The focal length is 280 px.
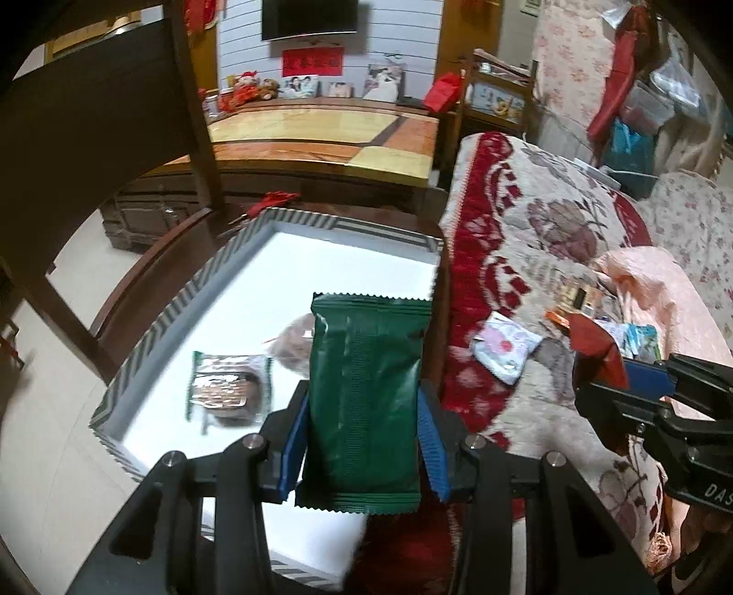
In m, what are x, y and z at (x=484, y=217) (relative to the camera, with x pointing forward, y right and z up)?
(0.442, 0.215, 0.173)

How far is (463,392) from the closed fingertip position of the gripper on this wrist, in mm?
145

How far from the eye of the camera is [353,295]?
0.400ft

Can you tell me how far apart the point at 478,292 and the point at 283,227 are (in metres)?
0.261

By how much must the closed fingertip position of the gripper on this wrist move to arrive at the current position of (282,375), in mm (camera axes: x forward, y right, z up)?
(92, -66, -14)

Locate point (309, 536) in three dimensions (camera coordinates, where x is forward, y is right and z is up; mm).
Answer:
(141, -35, -146)

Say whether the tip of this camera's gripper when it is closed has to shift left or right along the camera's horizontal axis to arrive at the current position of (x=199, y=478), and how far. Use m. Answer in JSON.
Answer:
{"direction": "left", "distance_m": 0.048}

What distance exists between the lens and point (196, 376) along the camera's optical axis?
0.186m

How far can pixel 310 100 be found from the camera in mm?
1429

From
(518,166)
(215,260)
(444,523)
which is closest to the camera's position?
(444,523)

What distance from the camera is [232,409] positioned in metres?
0.177

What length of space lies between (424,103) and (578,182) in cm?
116.1

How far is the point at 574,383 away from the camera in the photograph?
10.4cm

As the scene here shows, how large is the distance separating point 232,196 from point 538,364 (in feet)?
2.476

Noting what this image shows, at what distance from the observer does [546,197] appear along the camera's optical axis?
1.363 ft

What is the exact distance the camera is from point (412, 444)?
104 millimetres

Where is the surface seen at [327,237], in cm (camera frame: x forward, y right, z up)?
(33.6, -4.3, 9.6)

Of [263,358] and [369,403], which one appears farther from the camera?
[263,358]

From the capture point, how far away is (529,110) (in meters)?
0.940

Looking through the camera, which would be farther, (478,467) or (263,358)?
(263,358)

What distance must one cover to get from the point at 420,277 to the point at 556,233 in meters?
0.338

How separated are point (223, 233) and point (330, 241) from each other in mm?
164

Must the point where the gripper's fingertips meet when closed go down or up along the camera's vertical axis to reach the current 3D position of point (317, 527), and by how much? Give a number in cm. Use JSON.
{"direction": "down", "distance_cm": 10.5}

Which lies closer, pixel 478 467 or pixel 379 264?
pixel 478 467

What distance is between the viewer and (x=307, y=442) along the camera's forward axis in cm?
9.9

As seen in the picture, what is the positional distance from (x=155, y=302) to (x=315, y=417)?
11.50 inches

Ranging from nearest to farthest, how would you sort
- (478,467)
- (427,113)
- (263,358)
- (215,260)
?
(478,467) → (263,358) → (215,260) → (427,113)
